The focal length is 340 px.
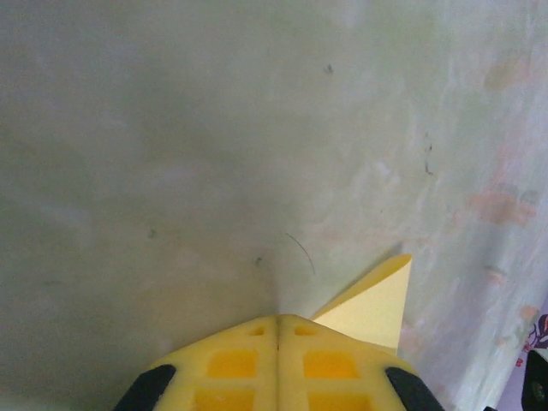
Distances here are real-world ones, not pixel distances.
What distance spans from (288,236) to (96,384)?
51 millimetres

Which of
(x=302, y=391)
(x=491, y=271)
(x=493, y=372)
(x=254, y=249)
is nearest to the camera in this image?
(x=302, y=391)

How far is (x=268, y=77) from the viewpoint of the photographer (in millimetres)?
67

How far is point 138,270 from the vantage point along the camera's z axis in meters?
0.061

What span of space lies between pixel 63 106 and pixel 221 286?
0.154 ft

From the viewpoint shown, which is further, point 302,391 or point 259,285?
point 259,285

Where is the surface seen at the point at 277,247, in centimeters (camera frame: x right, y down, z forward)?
(0.1, 1.1, 8.4)

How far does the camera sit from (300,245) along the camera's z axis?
0.294 ft

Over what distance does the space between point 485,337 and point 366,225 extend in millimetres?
290

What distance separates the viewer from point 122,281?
6.0 cm

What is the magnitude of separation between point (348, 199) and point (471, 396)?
0.393 meters

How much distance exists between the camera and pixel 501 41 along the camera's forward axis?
0.132 meters

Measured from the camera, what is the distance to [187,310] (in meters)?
0.071

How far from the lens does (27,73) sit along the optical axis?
0.043m

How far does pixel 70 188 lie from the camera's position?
5.0cm

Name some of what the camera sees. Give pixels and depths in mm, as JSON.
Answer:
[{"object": "sheet", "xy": [374, 304], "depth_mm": 129}]

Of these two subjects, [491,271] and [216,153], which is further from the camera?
[491,271]

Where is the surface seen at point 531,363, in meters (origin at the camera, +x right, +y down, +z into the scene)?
(0.143, 0.088, 0.186)
